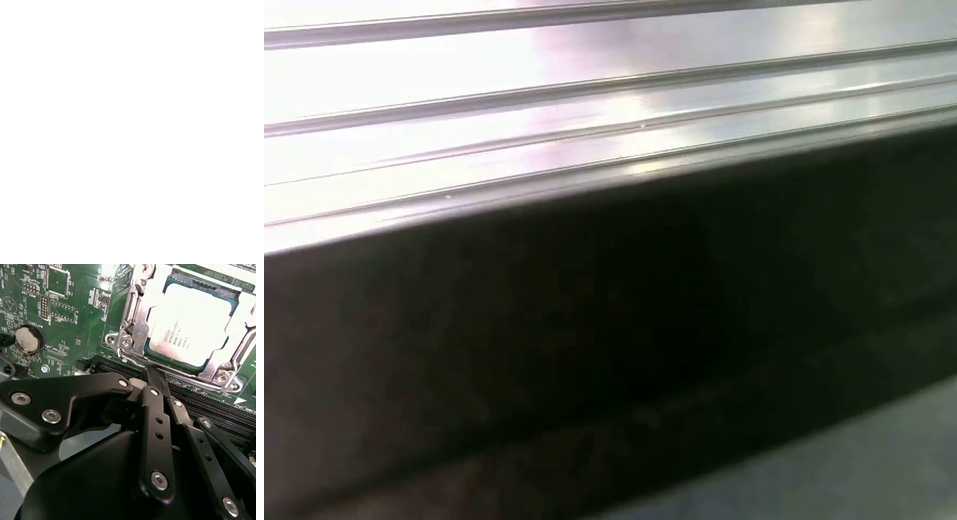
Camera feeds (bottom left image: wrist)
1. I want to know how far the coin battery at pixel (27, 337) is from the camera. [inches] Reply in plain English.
In this image, the depth of the coin battery at pixel (27, 337) is roughly 6.7 inches.
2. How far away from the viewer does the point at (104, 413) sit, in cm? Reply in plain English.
The point at (104, 413) is at a depth of 11.2 centimeters.
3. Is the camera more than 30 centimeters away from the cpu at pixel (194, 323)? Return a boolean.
False
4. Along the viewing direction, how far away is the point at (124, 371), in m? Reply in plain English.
In this image, the depth of the point at (124, 371) is roughly 0.166 meters.
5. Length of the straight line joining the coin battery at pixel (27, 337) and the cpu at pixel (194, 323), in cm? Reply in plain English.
The coin battery at pixel (27, 337) and the cpu at pixel (194, 323) sit about 12.8 centimeters from each other.
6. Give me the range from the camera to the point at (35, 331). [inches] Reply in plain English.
The camera is separated from the point at (35, 331) by 6.7 inches.
